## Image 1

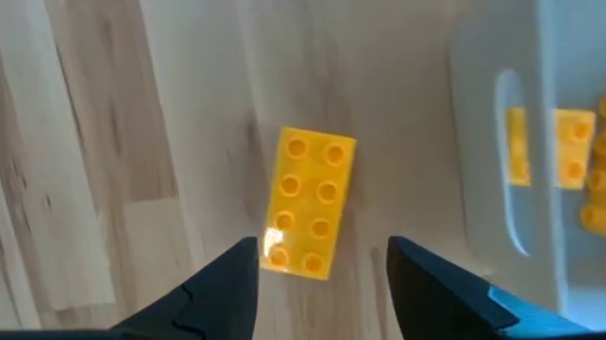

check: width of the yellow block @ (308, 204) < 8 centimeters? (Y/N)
Y
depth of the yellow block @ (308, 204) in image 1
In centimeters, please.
approx. 16.5 centimeters
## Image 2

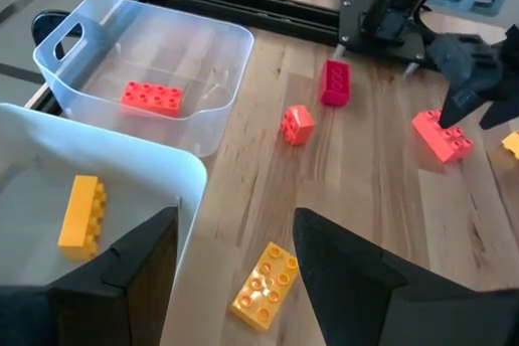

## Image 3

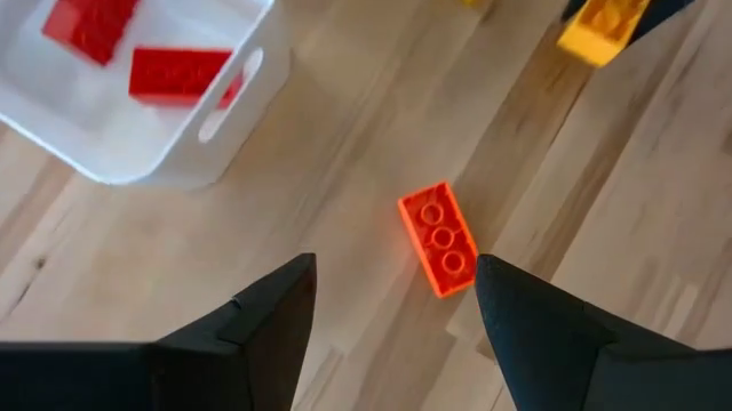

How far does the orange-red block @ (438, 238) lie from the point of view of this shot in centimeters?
approx. 22.6 centimeters
